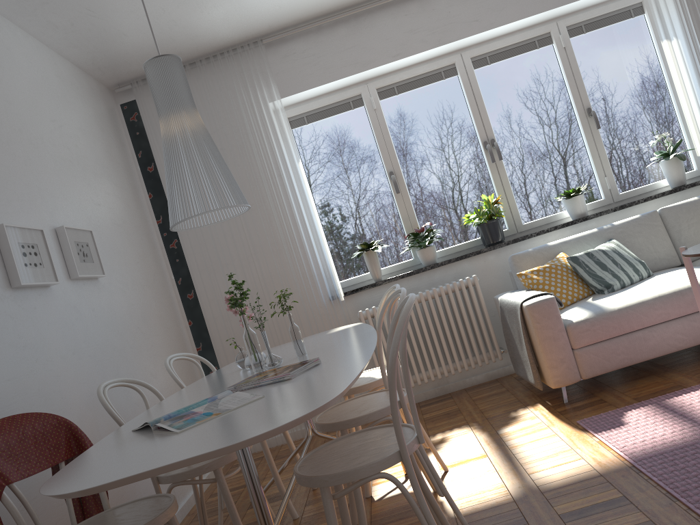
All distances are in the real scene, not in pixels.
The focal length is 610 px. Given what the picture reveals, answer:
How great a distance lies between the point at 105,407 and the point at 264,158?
2.52 meters

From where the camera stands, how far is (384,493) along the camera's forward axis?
2.88m

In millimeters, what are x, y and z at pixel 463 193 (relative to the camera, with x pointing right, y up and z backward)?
(883, 620, -4702)

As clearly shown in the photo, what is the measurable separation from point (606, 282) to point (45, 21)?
3582mm

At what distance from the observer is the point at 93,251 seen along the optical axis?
3.32 m

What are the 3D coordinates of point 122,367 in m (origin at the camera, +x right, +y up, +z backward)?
(-1.25, -0.52, -3.33)

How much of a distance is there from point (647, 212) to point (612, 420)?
1.83 m

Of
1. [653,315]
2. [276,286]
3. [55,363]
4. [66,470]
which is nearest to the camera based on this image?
[66,470]

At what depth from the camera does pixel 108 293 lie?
3438mm

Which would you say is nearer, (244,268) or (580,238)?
(580,238)

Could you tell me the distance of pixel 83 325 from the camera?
10.0 ft

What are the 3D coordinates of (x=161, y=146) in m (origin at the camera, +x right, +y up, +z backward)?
(-1.38, 0.93, -4.45)

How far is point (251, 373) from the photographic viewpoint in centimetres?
246

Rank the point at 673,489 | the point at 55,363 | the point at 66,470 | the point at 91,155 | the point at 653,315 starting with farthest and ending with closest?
the point at 91,155, the point at 653,315, the point at 55,363, the point at 673,489, the point at 66,470

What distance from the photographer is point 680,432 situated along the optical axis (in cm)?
248

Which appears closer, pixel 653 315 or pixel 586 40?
pixel 653 315

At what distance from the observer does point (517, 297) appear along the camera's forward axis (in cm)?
360

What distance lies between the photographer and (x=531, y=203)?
468 centimetres

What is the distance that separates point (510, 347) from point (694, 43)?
257 cm

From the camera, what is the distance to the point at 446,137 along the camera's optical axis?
4.70m

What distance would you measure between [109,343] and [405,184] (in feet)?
8.14

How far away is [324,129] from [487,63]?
1352 mm
